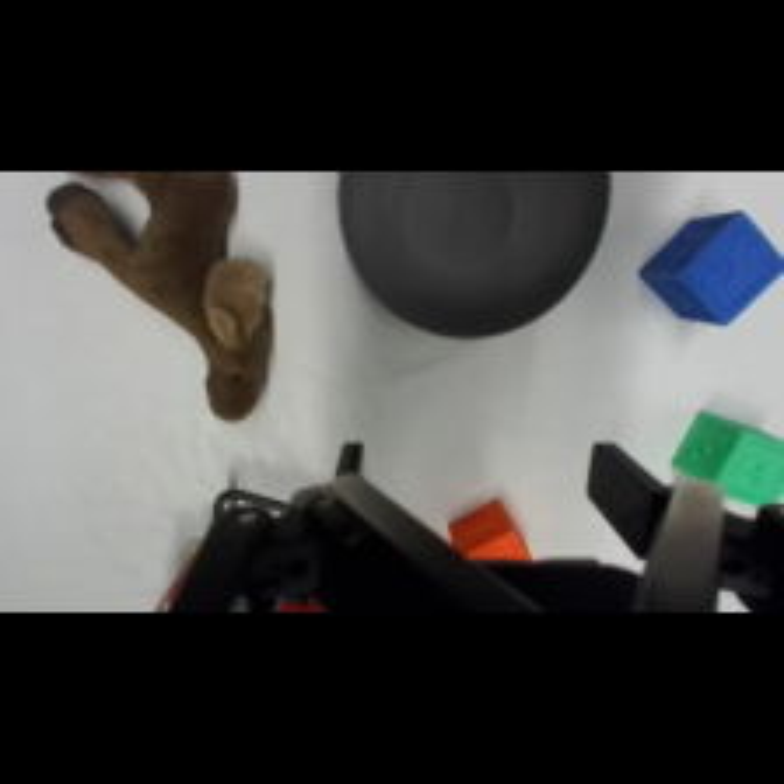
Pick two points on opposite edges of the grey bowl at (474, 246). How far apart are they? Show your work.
Real size ≈ 16.7 cm
Edges: (348, 255), (593, 255)
Apparent size = 593 − 348 = 245 px
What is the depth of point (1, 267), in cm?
33.4
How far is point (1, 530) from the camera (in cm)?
39.6
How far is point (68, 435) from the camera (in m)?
0.372
